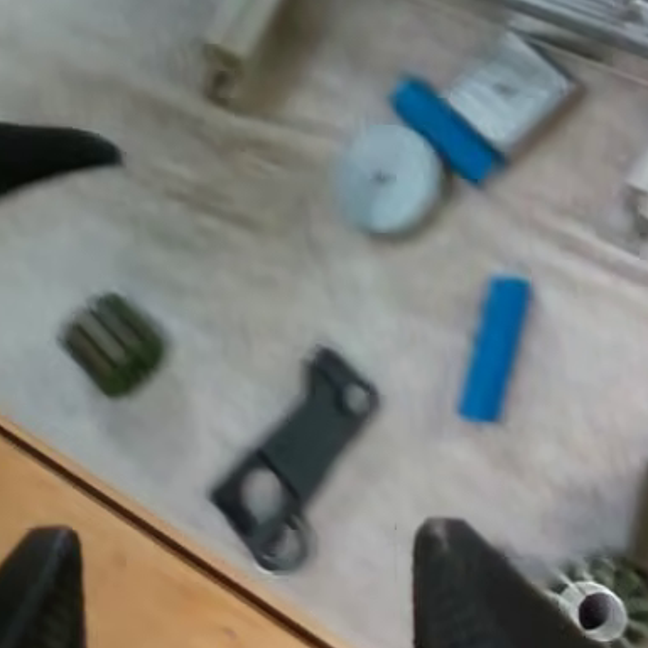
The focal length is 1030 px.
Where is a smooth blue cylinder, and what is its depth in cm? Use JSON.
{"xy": [508, 299], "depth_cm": 44.5}
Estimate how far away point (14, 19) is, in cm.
63.0
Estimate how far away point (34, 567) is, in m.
0.101
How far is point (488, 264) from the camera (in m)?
0.466
